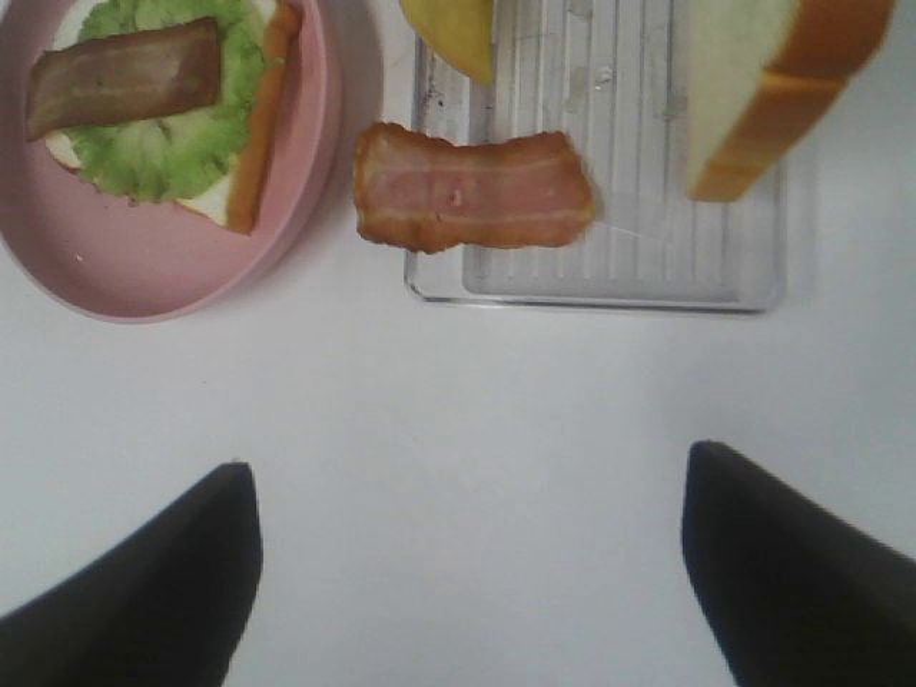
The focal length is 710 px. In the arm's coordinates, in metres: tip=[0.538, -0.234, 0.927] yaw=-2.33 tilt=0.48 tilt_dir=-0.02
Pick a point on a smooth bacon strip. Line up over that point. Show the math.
Smooth bacon strip: at (431, 193)
Going straight down, the gripper lands at: (594, 385)
Gap right in the picture ≈ -0.060 m
Gap up in the picture ≈ 0.077 m
Picture right, in the arm's axes = (cos(yaw), sin(yaw)) = (cos(-2.33), sin(-2.33)) = (-0.688, -0.725)
Picture up, in the arm's axes = (-sin(yaw), cos(yaw)) = (0.725, -0.688)
Move = gap right × picture right + gap up × picture up = -0.060 × (-0.688, -0.725) + 0.077 × (0.725, -0.688) = (0.097, -0.009) m
Target = tip + move = (0.538, -0.234) + (0.097, -0.009) = (0.635, -0.243) m
Length of the move = √(0.097² + (-0.009)²) = 0.097 m
Lined up to begin with (within 0.02 m)? 0.097 ≥ 0.02, so no
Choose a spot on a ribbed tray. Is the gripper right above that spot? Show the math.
Ribbed tray: at (593, 70)
Going straight down, the gripper lands at: (594, 385)
Gap right in the picture ≈ -0.003 m
Gap up in the picture ≈ 0.132 m
Picture right, in the arm's axes = (cos(yaw), sin(yaw)) = (cos(-2.33), sin(-2.33)) = (-0.688, -0.725)
Picture up, in the arm's axes = (-sin(yaw), cos(yaw)) = (0.725, -0.688)
Move = gap right × picture right + gap up × picture up = -0.003 × (-0.688, -0.725) + 0.132 × (0.725, -0.688) = (0.098, -0.089) m
Target = tip + move = (0.538, -0.234) + (0.098, -0.089) = (0.636, -0.323) m
Length of the move = √(0.098² + (-0.089)²) = 0.132 m
Lined up (within 0.02 m)? 0.132 ≥ 0.02, so no
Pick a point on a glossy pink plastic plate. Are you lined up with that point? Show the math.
Glossy pink plastic plate: at (145, 264)
Going straight down, the gripper lands at: (594, 385)
Gap right in the picture ≈ -0.226 m
Gap up in the picture ≈ 0.053 m
Picture right, in the arm's axes = (cos(yaw), sin(yaw)) = (cos(-2.33), sin(-2.33)) = (-0.688, -0.725)
Picture up, in the arm's axes = (-sin(yaw), cos(yaw)) = (0.725, -0.688)
Move = gap right × picture right + gap up × picture up = -0.226 × (-0.688, -0.725) + 0.053 × (0.725, -0.688) = (0.194, 0.127) m
Target = tip + move = (0.538, -0.234) + (0.194, 0.127) = (0.732, -0.107) m
Length of the move = √(0.194² + 0.127²) = 0.232 m
Lined up (within 0.02 m)? 0.232 ≥ 0.02, so no
